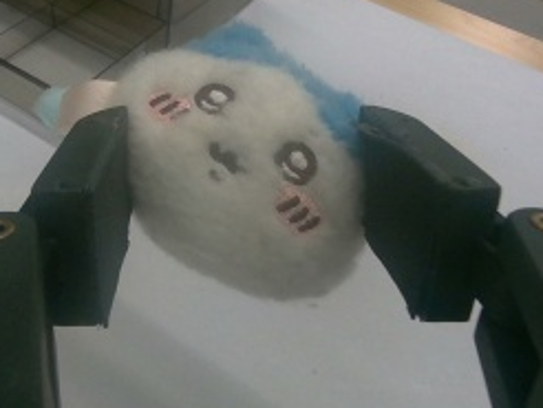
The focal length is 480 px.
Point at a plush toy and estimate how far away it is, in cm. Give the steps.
Position in the image: (246, 179)
Edges: (205, 38), (296, 296)
Span in the image = sqrt((296 - 205)**2 + (296 - 38)**2) = 274 px
Actual span ~ 5.6 cm
Depth = focal length * actual span / span in the image = 480 * 5.6 / 274 = 9.8 cm
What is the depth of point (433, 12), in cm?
45.1
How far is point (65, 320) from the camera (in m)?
0.076
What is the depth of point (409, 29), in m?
0.378
